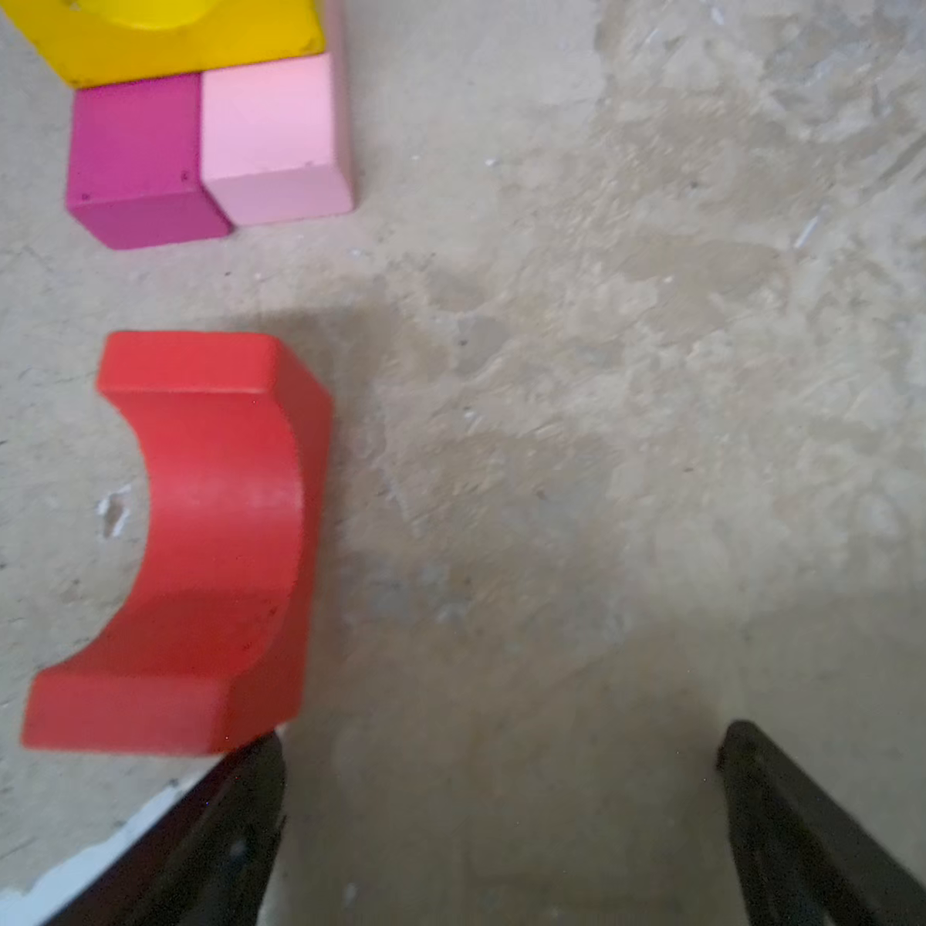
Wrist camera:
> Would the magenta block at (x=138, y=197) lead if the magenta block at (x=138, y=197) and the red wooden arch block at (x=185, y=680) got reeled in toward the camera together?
no
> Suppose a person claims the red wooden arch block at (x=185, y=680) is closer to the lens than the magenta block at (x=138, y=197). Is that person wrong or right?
right
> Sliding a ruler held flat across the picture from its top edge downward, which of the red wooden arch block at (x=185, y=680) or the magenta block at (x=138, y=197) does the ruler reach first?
the magenta block
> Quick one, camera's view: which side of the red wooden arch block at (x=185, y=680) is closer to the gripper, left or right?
right
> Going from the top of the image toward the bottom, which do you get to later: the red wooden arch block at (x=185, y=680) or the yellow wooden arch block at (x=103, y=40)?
the red wooden arch block
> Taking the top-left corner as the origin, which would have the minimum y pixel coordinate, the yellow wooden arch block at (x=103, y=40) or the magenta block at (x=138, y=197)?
the yellow wooden arch block
